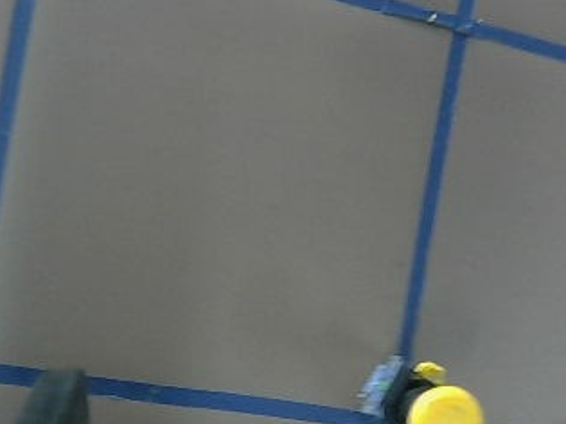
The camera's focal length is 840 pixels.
Estimate the true distance between the point at 191,399 and the point at 414,60. Round it. Reply in plain English.
=> It comes to 0.22 metres.
What distance separates the point at 101,185 from the camera? Round it. Reply in plain English.
=> Maybe 0.43 metres.
Estimate the real-world distance between the point at 229,13 and the point at 362,232. Round it. Reply in plain English.
=> Around 0.14 metres.
